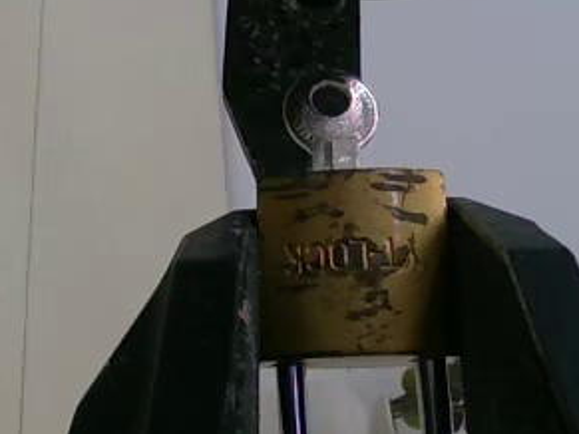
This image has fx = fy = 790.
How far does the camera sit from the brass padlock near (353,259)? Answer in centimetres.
9.4 cm.
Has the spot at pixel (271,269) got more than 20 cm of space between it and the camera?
No.
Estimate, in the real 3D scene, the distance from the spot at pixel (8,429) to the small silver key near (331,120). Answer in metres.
0.253 m.
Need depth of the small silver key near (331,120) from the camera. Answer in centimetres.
11.5 cm.
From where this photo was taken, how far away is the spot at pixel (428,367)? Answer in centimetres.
9.8 cm.
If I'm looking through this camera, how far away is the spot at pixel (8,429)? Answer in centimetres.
31.6 cm.
